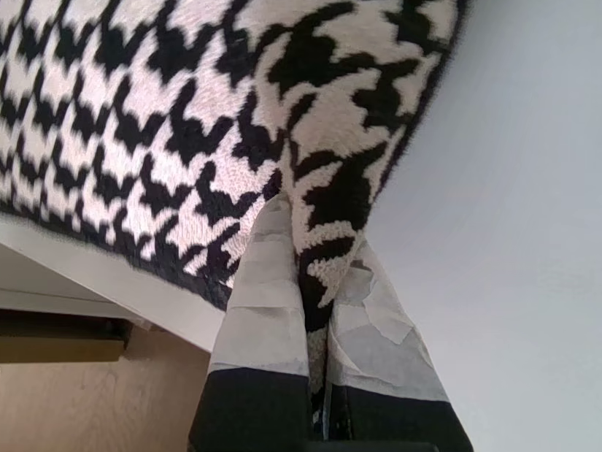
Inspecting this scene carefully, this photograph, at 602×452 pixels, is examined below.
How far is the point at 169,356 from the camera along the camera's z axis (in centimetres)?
86.7

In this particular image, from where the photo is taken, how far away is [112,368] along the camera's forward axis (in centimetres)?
92.9

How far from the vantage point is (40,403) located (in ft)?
3.333

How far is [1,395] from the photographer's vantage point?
108.6 centimetres

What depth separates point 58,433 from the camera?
969mm

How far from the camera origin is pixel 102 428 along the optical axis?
91.6cm
